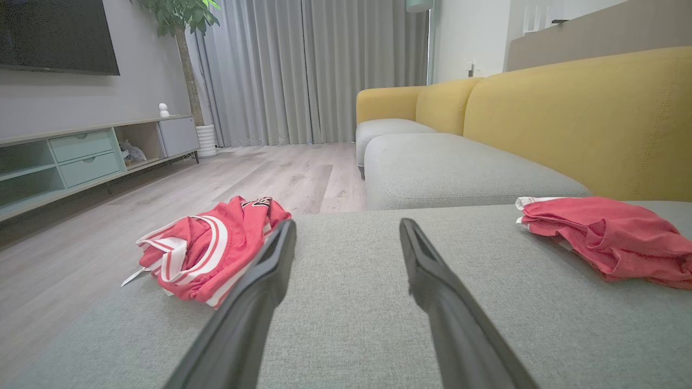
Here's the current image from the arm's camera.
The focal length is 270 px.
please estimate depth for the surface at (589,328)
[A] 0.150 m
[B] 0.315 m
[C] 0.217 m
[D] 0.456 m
C
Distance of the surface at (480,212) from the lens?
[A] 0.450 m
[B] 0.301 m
A
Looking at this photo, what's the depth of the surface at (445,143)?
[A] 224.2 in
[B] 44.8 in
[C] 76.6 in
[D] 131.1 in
B
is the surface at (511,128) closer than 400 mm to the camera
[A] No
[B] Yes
A
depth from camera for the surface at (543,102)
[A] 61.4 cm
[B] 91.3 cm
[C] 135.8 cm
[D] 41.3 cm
B
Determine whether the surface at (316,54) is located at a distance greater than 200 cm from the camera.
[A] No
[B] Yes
B
